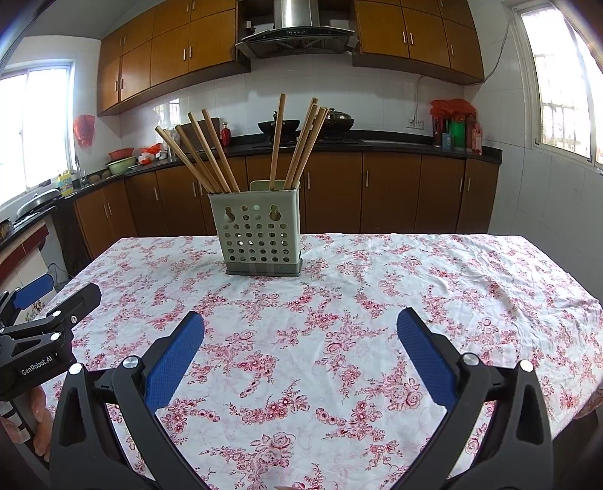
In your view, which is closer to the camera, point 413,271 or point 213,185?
point 213,185

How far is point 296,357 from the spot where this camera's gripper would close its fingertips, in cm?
13.2

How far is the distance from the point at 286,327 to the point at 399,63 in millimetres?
1994

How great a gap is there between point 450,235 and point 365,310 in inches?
14.10

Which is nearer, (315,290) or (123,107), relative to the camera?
(315,290)

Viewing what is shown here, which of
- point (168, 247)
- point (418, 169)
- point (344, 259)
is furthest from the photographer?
point (418, 169)

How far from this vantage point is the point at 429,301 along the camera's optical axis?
0.291 meters

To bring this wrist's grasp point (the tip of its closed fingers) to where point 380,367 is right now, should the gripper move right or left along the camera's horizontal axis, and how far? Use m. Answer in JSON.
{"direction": "right", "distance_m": 0.082}

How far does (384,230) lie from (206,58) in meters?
1.873

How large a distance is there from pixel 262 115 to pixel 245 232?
5.905 ft

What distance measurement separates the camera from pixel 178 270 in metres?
0.391

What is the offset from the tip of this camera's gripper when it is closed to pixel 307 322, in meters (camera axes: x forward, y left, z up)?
(0.149, -0.007, -0.060)

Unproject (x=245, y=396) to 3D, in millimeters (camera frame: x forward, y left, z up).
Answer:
(186, 54, -147)

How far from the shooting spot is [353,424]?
155 millimetres

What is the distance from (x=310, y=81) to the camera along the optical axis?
1.600 metres

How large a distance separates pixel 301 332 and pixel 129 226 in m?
2.013

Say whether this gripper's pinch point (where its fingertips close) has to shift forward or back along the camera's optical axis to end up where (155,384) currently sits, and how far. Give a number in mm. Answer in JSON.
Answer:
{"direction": "back", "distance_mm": 69}

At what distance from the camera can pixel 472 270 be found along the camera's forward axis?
341 mm

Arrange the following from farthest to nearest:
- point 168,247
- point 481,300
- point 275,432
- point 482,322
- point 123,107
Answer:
point 123,107 > point 168,247 > point 481,300 > point 482,322 > point 275,432

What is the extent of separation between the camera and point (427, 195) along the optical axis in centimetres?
141.5

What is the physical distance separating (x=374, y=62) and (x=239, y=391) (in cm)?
207.5

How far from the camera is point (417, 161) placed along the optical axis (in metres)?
1.323

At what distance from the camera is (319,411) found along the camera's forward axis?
0.172 meters

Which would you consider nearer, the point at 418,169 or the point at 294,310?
the point at 294,310

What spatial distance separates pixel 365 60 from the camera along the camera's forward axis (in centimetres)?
134.2

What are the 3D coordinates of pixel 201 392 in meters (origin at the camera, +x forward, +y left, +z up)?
(0.184, 0.101, -0.150)

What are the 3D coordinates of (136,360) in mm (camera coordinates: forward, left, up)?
(63, 62, -43)
